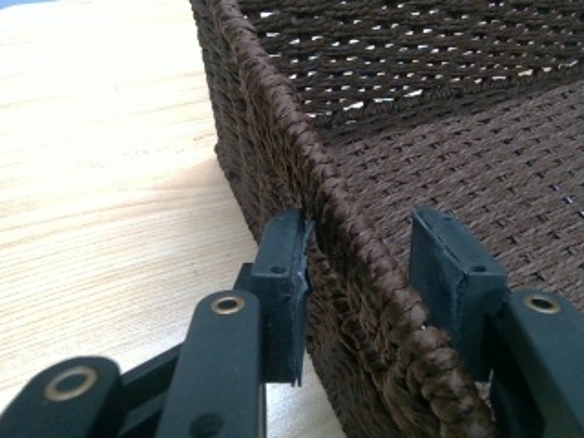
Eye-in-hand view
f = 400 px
Depth order question: does the spot at pixel x=375, y=406 come after the spot at pixel x=24, y=159 going away from the camera?
No
So how far away from us is the spot at pixel x=407, y=406 in this picture? Tell me briefly.
Maybe 7.6 cm.
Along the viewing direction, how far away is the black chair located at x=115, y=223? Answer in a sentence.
I'd need a view that shows the black chair, and this one doesn't.
Locate the basket with one point.
x=495, y=137
